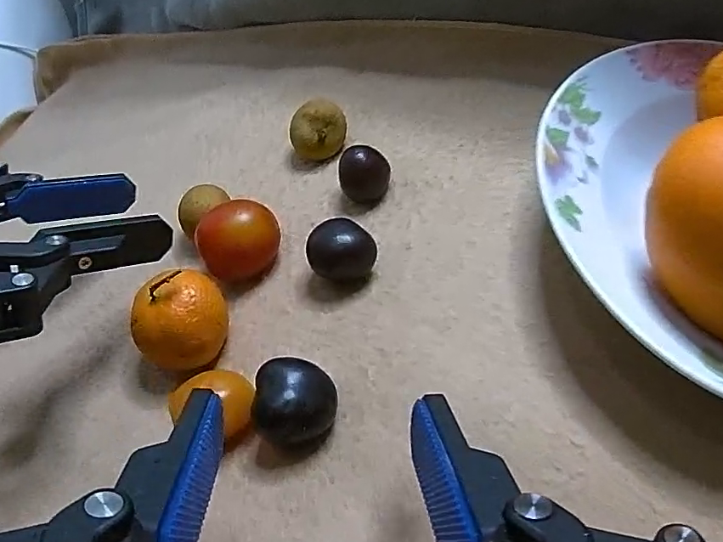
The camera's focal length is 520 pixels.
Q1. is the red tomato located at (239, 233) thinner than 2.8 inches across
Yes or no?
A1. Yes

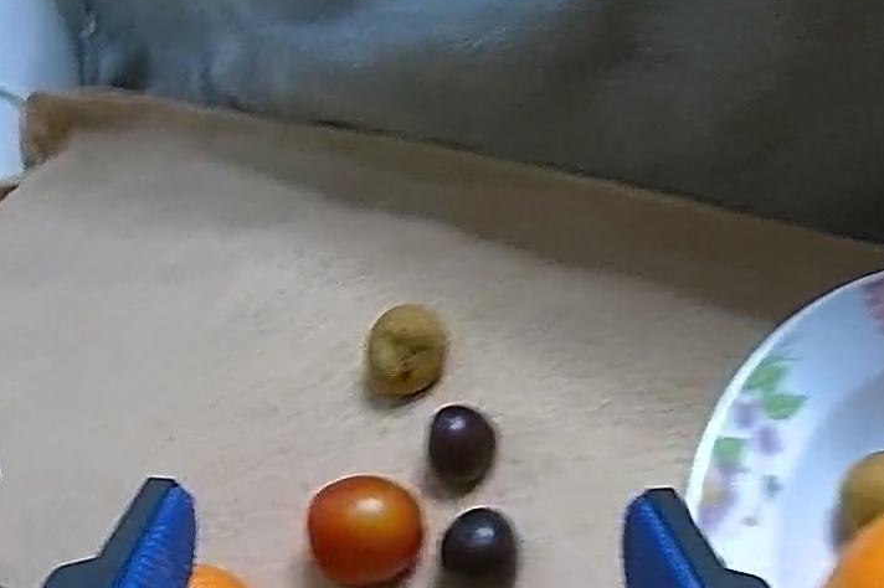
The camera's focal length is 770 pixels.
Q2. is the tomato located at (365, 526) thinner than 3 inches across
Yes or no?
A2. Yes

